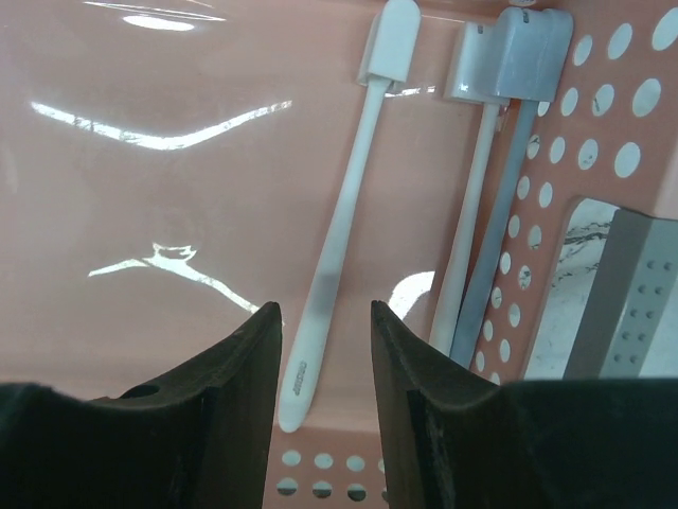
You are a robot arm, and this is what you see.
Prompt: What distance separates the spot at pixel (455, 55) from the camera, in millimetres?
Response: 150 millimetres

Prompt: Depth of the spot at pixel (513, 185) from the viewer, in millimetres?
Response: 152 millimetres

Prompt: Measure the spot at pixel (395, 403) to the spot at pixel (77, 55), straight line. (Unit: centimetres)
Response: 17.1 centimetres

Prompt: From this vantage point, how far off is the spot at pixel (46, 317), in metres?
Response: 0.191 metres

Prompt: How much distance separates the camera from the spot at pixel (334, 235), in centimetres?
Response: 17.3 centimetres

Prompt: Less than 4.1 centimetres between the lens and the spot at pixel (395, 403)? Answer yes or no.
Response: No

